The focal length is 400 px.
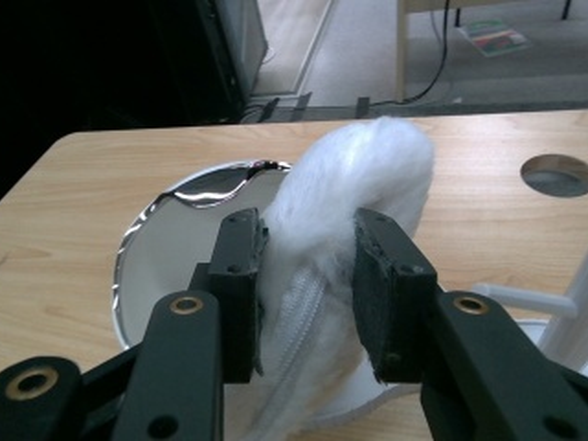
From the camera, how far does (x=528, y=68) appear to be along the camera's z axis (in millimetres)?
1550

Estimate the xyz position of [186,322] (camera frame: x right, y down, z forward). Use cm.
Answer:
(-1.8, 1.7, 6.4)

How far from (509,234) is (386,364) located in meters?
0.246

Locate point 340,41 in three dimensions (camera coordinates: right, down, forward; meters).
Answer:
(0.230, -0.892, 1.994)

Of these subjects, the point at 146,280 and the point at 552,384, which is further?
the point at 146,280

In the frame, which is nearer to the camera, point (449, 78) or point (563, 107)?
point (563, 107)

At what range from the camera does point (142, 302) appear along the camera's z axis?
20.7cm

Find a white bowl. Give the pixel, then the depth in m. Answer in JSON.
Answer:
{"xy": [160, 228], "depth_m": 0.210}

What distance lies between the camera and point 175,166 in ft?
1.373

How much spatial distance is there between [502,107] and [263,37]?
3.702 ft

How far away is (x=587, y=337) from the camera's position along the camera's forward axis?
0.163m

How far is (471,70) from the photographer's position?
160.9 centimetres

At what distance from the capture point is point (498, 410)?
2.00 inches

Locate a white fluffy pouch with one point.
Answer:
(353, 184)

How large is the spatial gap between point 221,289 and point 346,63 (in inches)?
75.40

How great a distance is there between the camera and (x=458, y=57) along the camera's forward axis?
168.8 cm

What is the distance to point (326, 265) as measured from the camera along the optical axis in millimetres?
97

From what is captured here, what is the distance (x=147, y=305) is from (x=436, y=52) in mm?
1844

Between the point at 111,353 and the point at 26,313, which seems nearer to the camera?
the point at 111,353
